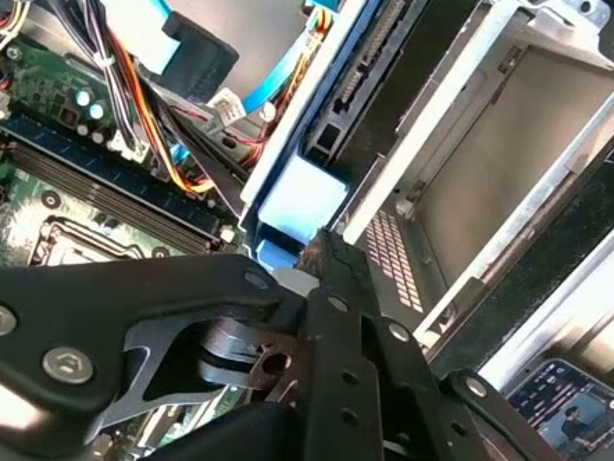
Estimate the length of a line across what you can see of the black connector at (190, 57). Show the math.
Real size ≈ 1.4 cm
Endpoints: (170, 90), (207, 31)
Size in the image = √((207 - 170)² + (90 - 31)²) = 70 px
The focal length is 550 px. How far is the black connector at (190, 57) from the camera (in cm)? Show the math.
Depth = focal length × real size / size in the image = 550 × 1.4 / 70 = 11.0 cm
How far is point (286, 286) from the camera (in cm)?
12.3
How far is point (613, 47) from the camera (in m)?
0.149
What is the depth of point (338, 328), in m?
0.110
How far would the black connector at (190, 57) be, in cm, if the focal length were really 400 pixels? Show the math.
Depth = focal length × real size / size in the image = 400 × 1.4 / 70 = 8.0 cm
